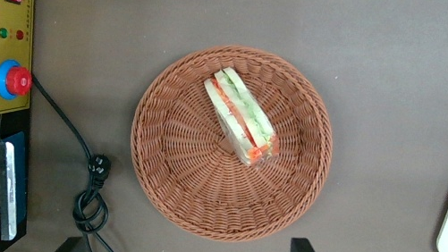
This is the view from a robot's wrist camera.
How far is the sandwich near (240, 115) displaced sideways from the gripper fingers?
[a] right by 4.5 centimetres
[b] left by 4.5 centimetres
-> a
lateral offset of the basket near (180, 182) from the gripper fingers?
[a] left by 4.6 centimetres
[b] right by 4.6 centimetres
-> a
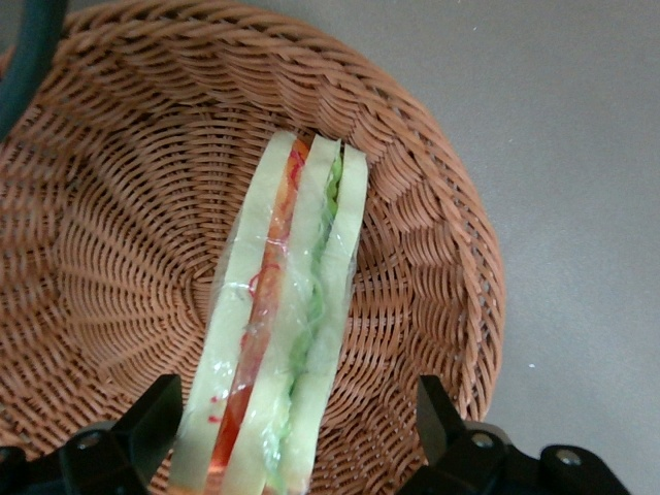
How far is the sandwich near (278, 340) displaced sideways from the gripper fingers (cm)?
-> left by 0.7 centimetres
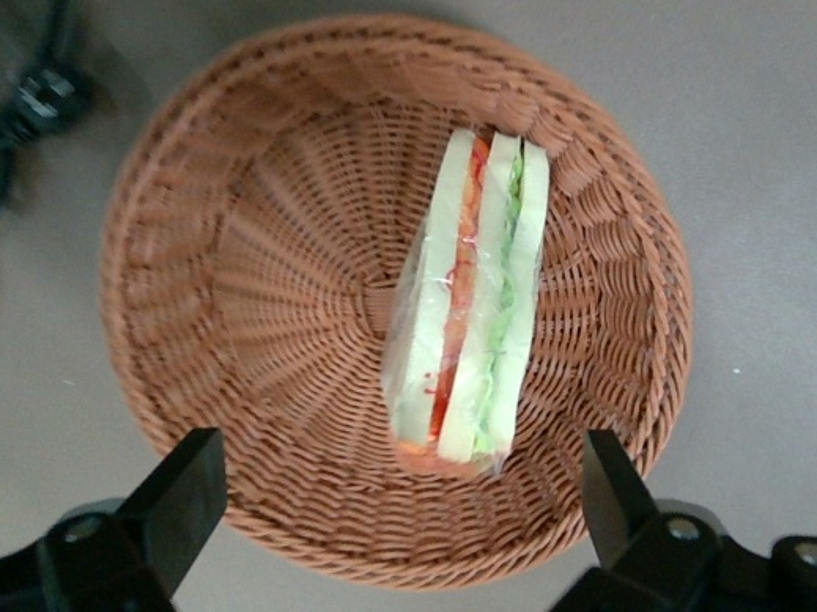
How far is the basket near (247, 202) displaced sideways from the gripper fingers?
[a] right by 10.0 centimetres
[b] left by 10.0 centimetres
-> b
